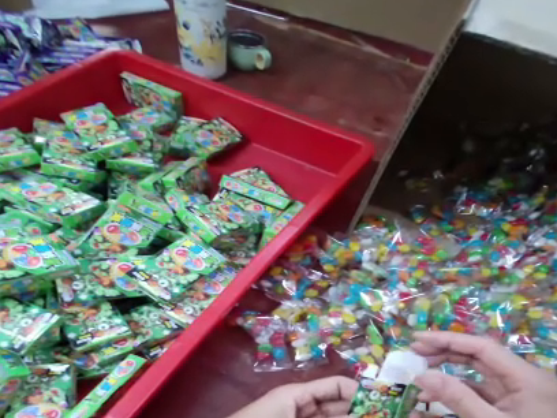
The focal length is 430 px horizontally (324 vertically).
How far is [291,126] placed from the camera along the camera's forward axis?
67.2cm

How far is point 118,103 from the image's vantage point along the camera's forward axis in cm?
67.8

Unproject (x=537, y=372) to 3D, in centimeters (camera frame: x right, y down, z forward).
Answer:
(15.7, 12.7, 22.2)

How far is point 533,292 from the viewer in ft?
1.40

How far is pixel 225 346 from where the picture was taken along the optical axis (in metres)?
0.40

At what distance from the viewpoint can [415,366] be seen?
10.62 inches

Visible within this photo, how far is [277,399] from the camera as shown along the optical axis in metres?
0.26

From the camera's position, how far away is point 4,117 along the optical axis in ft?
1.75

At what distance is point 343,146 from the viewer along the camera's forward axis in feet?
2.15

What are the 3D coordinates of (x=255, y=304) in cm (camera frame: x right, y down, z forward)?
(-2.6, 13.4, 44.4)

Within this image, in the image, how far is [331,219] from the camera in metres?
0.55

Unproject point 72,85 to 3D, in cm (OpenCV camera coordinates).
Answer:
(-23.7, -17.5, 60.7)
